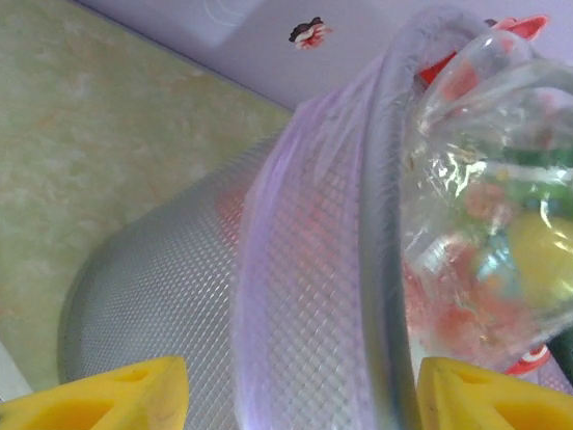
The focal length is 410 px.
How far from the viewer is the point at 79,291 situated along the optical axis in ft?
0.950

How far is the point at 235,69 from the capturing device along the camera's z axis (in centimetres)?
46.8

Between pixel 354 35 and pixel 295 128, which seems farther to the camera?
pixel 354 35

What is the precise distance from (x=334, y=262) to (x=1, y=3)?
35.0 cm

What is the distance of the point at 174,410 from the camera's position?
3.37 inches

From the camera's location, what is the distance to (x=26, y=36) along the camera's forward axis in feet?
1.040

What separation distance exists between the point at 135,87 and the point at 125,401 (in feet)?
1.171

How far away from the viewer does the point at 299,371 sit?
0.344 feet

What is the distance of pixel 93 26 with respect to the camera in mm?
359

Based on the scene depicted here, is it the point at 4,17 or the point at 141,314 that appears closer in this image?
the point at 141,314

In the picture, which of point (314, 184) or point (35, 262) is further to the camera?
point (35, 262)

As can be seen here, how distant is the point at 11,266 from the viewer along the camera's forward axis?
0.275 m

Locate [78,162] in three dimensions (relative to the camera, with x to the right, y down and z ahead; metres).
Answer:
(-0.163, -0.041, 0.322)

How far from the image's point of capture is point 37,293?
28.1 cm

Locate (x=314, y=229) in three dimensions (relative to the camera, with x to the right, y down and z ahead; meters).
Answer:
(0.008, 0.004, 0.114)

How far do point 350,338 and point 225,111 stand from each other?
0.390 meters

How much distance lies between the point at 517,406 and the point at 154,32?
0.437 metres

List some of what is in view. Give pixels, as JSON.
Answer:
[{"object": "crumpled clear bottle", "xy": [506, 141]}]
